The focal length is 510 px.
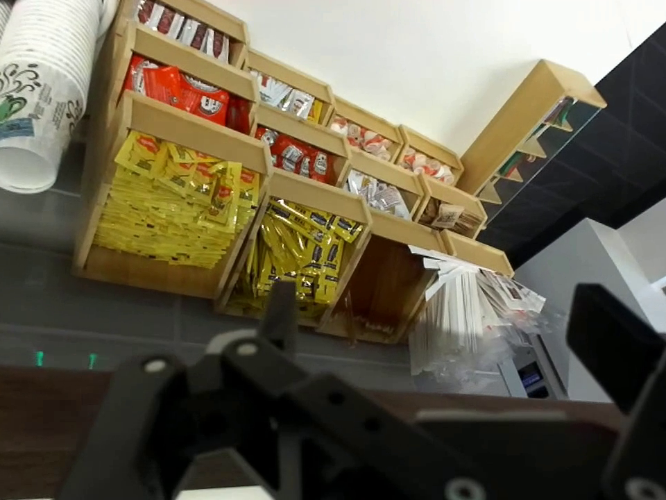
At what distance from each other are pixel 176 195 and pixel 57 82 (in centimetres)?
15.0

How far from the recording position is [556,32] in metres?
0.854

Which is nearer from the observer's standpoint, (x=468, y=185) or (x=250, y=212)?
(x=250, y=212)

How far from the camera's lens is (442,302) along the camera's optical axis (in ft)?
2.577

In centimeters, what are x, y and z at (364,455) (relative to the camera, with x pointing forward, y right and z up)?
(7.7, 0.5, -3.1)

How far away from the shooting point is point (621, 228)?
10.213 feet

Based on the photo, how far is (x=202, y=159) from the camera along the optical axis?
52.7 centimetres

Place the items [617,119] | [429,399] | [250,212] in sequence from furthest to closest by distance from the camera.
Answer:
[617,119] > [250,212] > [429,399]

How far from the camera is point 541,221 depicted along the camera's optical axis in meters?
3.080

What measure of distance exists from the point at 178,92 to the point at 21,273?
0.905 ft

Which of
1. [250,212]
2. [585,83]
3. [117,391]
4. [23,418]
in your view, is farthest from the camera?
[585,83]

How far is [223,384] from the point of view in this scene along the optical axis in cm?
11.2

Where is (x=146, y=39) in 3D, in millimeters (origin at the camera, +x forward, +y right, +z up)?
(567, -206, 233)

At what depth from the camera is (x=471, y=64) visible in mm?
872

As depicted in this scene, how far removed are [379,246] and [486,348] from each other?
0.255 meters

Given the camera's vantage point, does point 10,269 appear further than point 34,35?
Yes

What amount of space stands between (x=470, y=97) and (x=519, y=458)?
92.3 centimetres

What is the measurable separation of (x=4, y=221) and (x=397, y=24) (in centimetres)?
60.6

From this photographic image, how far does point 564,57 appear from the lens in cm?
90.1

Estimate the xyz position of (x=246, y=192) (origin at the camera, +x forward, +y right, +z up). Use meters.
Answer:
(0.569, -0.096, 0.064)

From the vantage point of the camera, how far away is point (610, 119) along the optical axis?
2512 mm

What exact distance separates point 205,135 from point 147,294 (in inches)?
9.35

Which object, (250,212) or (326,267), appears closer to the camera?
(250,212)
